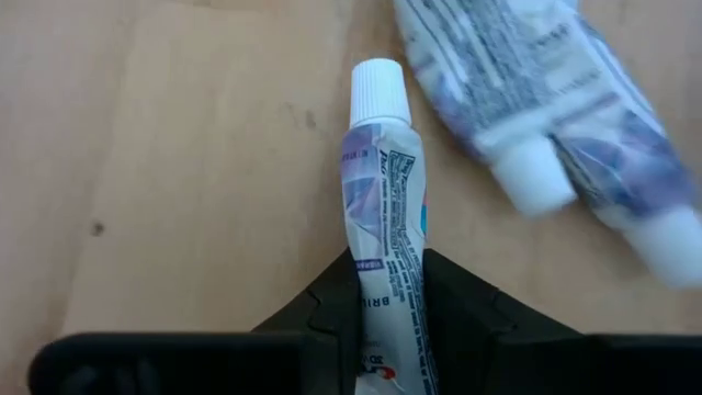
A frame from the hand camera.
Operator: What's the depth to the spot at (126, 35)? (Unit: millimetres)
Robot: The spot at (126, 35) appears at a camera distance of 113 mm.
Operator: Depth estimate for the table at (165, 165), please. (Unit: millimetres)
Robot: From the lens, the table at (165, 165) is about 111 mm away.
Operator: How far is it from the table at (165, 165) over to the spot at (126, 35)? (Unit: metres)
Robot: The Euclidean distance from the table at (165, 165) to the spot at (126, 35) measures 0.044 m.
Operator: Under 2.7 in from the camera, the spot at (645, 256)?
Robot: no
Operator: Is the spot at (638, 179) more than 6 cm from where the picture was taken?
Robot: yes
